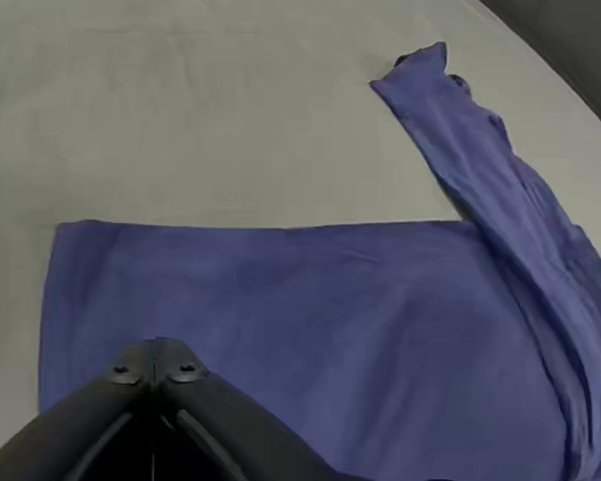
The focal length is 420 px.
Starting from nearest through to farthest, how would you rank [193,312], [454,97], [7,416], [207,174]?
[7,416], [193,312], [207,174], [454,97]

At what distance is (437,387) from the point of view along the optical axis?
0.275 m

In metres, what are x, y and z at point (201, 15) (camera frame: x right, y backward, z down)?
(-0.098, -0.409, -0.250)

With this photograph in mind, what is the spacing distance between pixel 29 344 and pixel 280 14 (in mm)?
463

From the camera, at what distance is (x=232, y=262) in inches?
10.09

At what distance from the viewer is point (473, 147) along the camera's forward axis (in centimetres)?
42.1

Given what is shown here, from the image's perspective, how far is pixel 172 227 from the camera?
25.1cm

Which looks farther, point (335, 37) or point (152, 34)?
point (335, 37)

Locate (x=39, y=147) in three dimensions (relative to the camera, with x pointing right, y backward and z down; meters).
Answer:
(-0.175, -0.239, -0.061)

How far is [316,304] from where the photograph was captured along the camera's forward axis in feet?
0.880

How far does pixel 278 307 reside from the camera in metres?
0.255

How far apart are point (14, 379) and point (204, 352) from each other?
101 millimetres

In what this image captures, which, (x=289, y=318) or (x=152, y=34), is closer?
(x=289, y=318)

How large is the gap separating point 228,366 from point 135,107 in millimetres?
207

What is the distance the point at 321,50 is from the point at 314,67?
0.045m

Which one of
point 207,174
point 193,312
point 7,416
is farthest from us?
point 207,174

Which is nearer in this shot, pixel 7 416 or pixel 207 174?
pixel 7 416

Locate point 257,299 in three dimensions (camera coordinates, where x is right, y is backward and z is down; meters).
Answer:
(-0.024, -0.252, 0.035)

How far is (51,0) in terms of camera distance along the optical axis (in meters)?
0.329

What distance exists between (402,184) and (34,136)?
0.307m

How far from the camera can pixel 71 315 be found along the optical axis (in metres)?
0.197

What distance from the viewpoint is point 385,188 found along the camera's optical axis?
0.362 metres

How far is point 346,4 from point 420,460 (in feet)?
1.929
